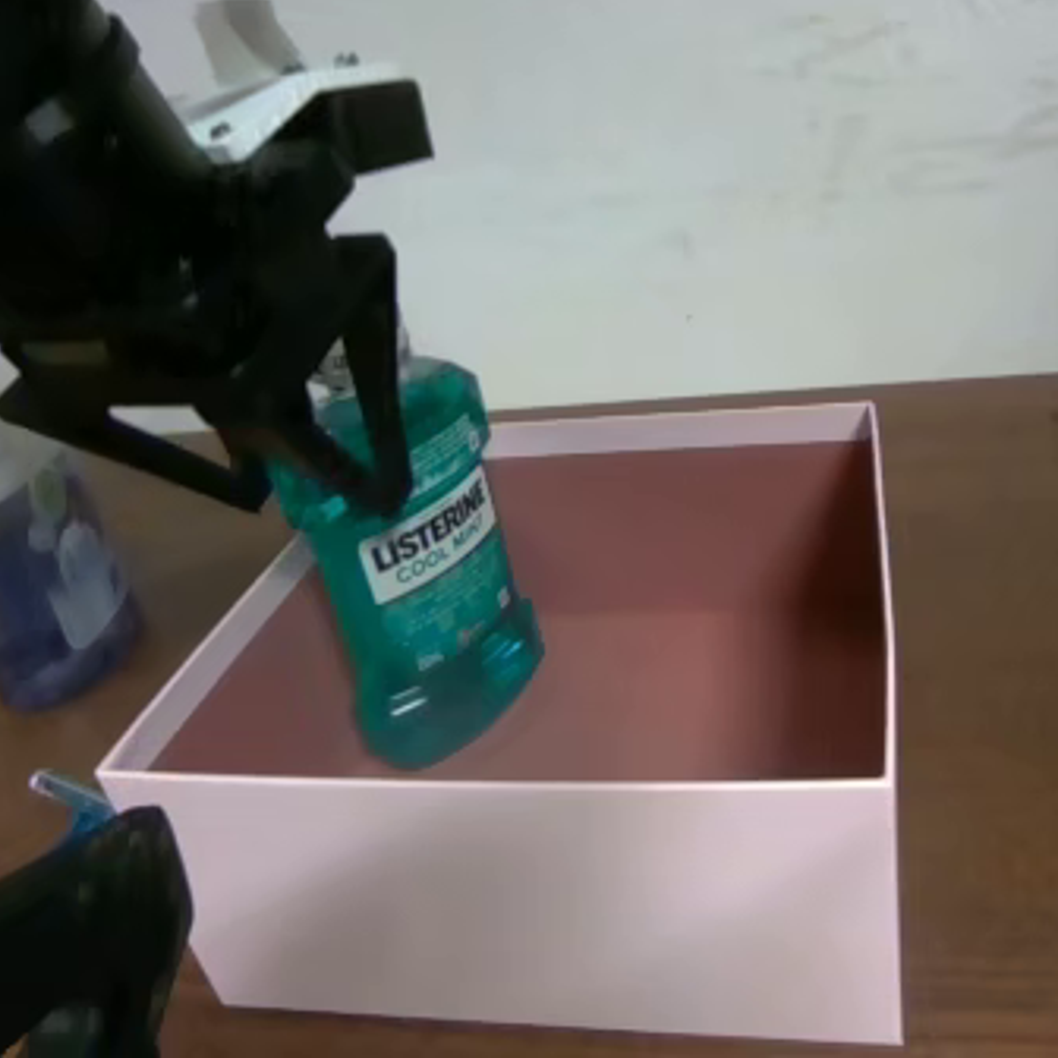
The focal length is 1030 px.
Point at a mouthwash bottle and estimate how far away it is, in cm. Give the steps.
Pixel: (436, 615)
Opposite edges: (326, 584), (495, 524)
Apparent size = sqrt((495 - 326)^2 + (584 - 524)^2) = 179 px
Actual size ≈ 6.1 cm
Distance from the camera = focal length * actual size / apparent size = 1030 * 6.1 / 179 = 35.1 cm
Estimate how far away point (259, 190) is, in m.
0.239
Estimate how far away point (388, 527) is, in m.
0.324
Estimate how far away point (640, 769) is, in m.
0.356
